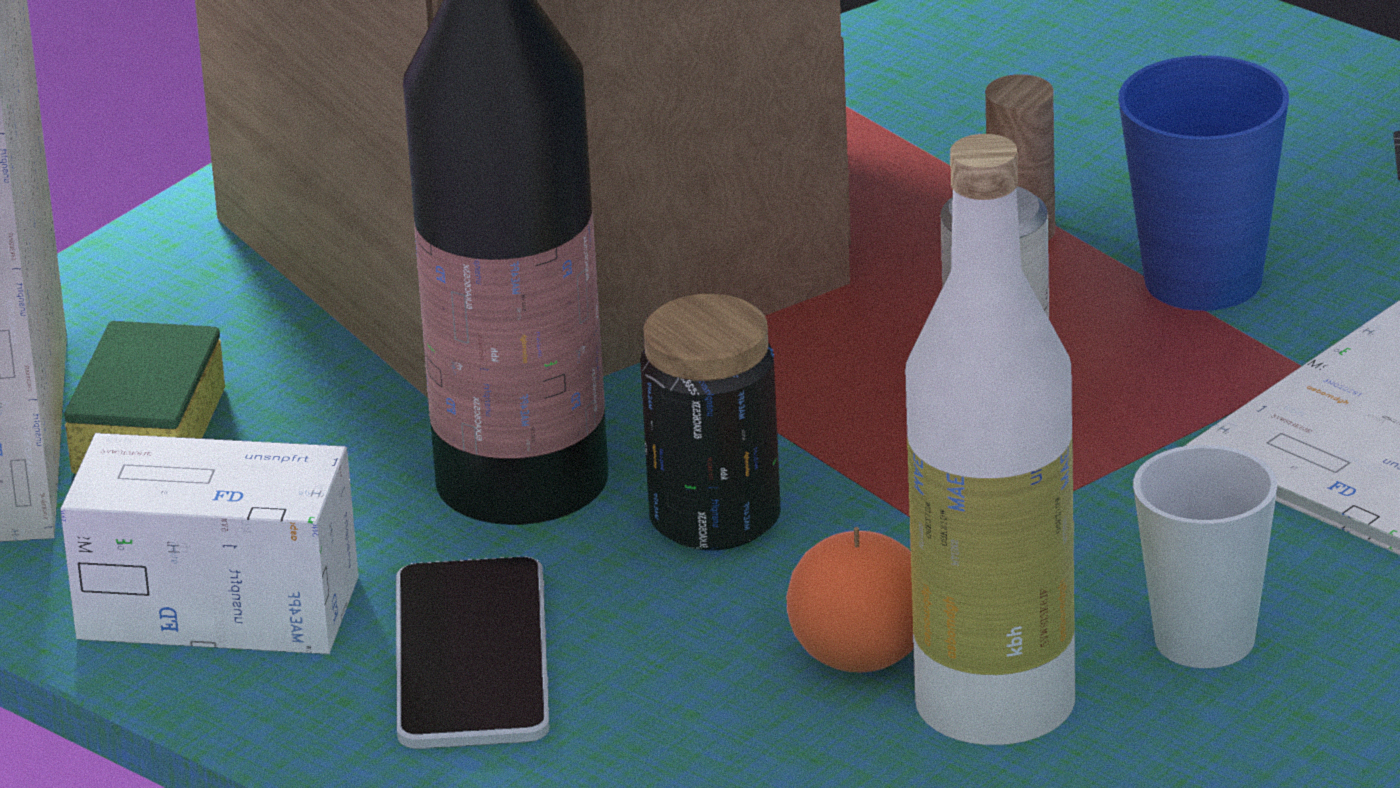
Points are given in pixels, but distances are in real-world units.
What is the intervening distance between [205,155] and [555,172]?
2277 mm

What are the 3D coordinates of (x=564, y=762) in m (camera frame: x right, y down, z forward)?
(-0.064, 0.174, 2.790)

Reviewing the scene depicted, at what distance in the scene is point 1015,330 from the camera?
8.807 feet

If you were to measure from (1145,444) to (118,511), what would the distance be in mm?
528

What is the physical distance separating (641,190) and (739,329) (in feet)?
0.553

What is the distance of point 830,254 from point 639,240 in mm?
127

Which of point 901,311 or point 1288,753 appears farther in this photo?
point 901,311

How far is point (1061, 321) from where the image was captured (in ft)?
10.177

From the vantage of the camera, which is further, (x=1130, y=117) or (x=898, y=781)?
(x=1130, y=117)

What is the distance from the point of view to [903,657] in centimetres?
283.0

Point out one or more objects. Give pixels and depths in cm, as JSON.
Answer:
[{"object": "box", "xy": [210, 543], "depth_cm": 284.9}, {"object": "sponge", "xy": [146, 384], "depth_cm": 301.9}]

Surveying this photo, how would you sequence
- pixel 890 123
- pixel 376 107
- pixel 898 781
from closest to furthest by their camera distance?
pixel 898 781 → pixel 376 107 → pixel 890 123

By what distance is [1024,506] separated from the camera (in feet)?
8.918

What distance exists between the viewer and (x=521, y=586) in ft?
9.520

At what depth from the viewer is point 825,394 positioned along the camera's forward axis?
305.2cm

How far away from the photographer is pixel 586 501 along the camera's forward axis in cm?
297.4

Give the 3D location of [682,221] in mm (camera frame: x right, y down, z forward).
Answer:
(-9, -89, 3059)

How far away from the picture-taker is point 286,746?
2811mm
